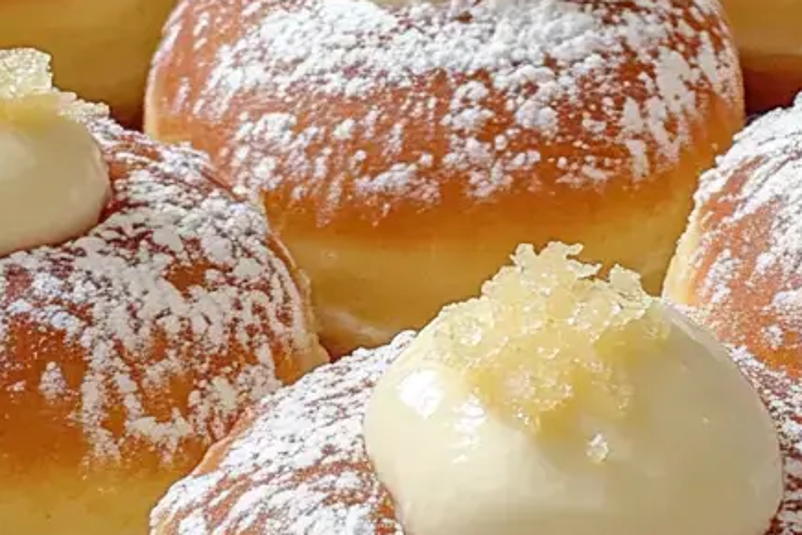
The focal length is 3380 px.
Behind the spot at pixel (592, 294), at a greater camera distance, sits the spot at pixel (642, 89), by 8.6 centimetres.
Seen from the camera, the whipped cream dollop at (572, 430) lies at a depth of 32.4 centimetres.
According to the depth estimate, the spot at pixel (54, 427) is 35.8 centimetres from the camera.
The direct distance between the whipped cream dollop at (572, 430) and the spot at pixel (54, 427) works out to 6.3 centimetres.
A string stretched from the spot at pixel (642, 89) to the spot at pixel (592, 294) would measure 9.0 centimetres.
